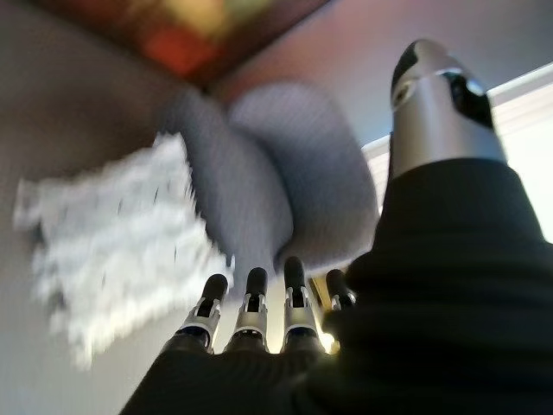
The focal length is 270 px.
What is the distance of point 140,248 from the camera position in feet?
1.850

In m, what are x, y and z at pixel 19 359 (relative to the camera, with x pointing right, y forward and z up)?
(-0.502, 0.518, -0.291)

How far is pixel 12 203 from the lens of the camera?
602 millimetres

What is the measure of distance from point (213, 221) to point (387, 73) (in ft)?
3.595

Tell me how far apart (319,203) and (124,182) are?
762mm

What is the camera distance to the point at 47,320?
581 mm

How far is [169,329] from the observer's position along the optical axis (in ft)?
2.716

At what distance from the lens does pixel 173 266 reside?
0.585 metres

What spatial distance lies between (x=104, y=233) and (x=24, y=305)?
0.751 ft

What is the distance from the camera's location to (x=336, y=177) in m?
1.158

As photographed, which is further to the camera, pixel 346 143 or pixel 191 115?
pixel 346 143

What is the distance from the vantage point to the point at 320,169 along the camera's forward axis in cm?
116.7

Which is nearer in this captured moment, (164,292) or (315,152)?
(164,292)

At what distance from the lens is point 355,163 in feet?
3.821

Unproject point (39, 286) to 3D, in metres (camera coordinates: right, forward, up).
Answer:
(-0.511, 0.578, -0.162)

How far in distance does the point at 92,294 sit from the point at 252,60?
1375 mm

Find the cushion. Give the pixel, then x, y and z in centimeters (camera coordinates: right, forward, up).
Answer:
(112,245), at (-33.7, 55.7, -7.1)
